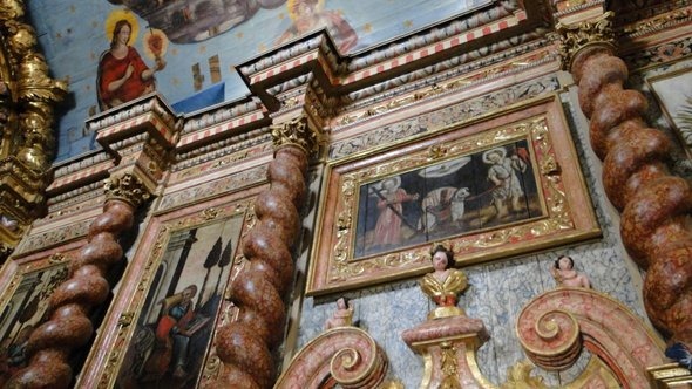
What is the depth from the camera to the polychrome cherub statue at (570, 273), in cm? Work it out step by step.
Edges: (561, 255), (588, 288)
Real span across the line of sight ≈ 26.7 cm
Span in the image = √((588 − 561)² + (288 − 255)²) = 43 px
Focal length ≈ 540 px
Depth = focal length × real span / span in the image = 540 × 26.7 / 43 = 335.3 cm
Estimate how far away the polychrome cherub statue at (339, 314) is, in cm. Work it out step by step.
Edges: (339, 298), (339, 327)
Real span across the line of sight ≈ 20.8 cm
Span in the image = 327 − 298 = 29 px
Depth = focal length × real span / span in the image = 540 × 20.8 / 29 = 387.3 cm
